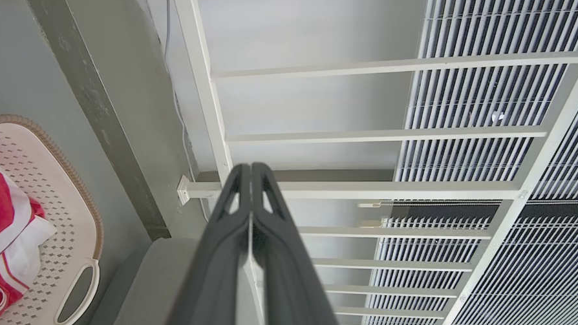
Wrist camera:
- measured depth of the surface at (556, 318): 1492 millimetres.
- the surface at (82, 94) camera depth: 592 millimetres.
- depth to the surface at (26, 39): 473 millimetres.
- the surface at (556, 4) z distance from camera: 679 millimetres.
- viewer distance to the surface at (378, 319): 1451 millimetres.
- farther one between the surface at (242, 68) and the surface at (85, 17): The surface at (242, 68).
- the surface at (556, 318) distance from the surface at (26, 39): 2095 millimetres.
